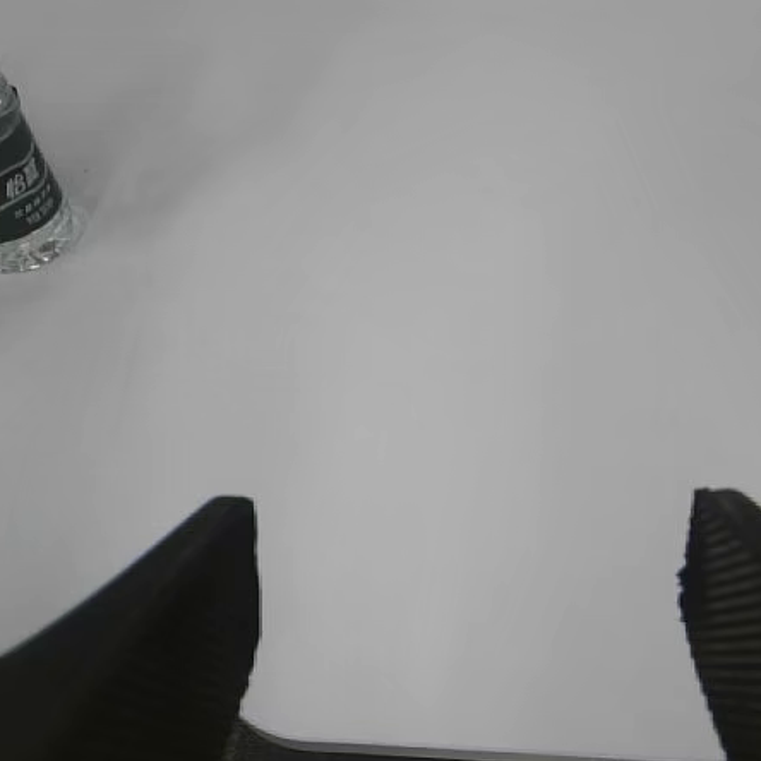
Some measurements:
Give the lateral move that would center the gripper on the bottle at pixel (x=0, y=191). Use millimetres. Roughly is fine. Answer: Left by 218 millimetres
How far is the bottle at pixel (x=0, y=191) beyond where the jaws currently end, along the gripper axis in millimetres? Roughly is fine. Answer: 306 millimetres
